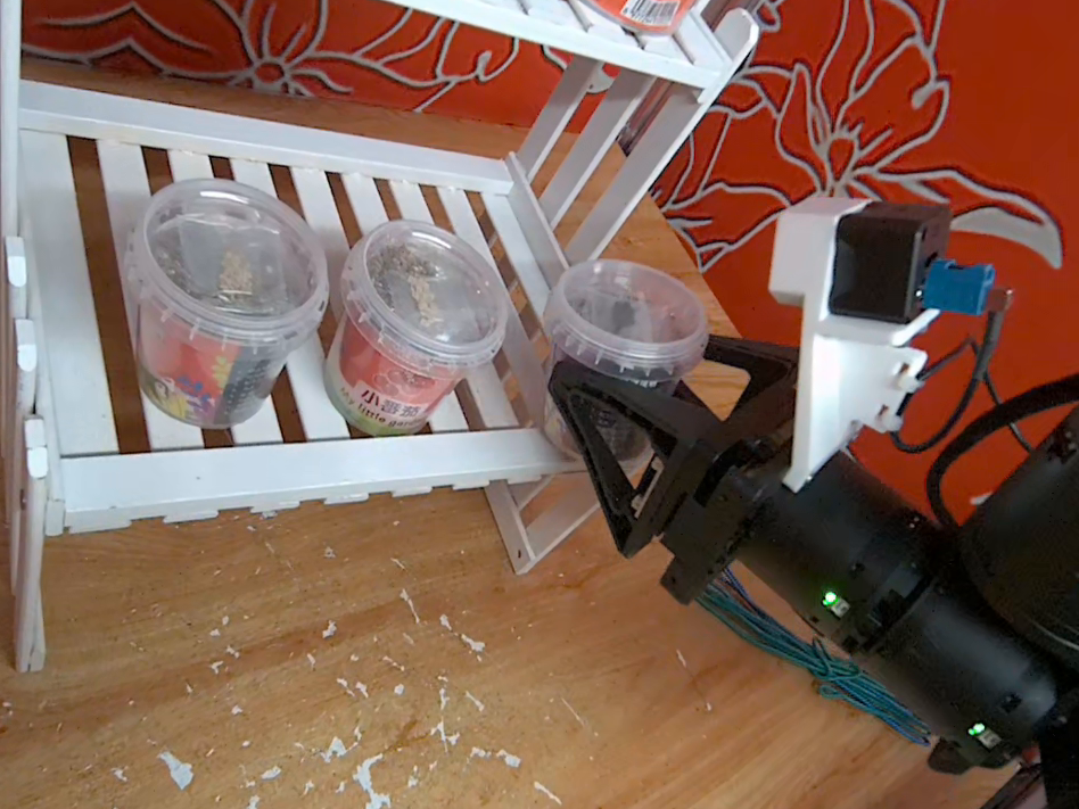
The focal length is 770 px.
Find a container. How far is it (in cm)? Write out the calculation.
Position in the image: (224, 263)
Endpoints: (142, 390), (280, 202)
Apparent size = √((280 - 142)² + (390 - 202)²) = 233 px
Physical size ≈ 8.5 cm
Depth = focal length · physical size / apparent size = 770 · 8.5 / 233 = 28.1 cm
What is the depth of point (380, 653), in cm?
43.6
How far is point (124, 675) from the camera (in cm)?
37.0
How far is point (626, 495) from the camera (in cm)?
32.9
